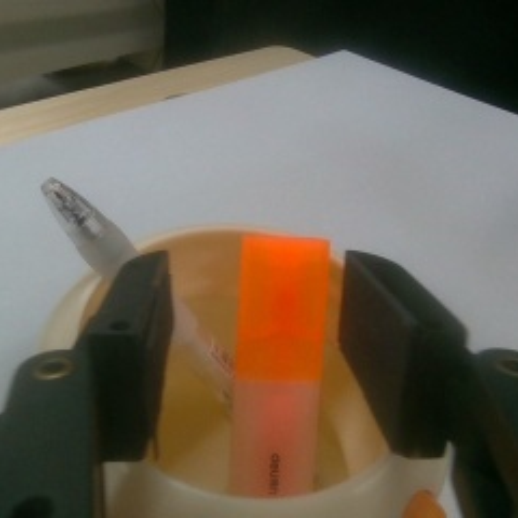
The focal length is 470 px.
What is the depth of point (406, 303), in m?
0.08
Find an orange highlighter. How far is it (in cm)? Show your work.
Pixel: (279, 324)
Endpoints: (234, 363), (323, 369)
Apparent size = sqrt((323 - 234)^2 + (369 - 363)^2) = 89 px
True size: about 2.2 cm
Distance from the camera = focal length * true size / apparent size = 470 * 2.2 / 89 = 11.6 cm
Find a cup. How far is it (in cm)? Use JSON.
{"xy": [374, 475], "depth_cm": 8.3}
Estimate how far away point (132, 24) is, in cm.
163.7
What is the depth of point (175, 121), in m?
0.40
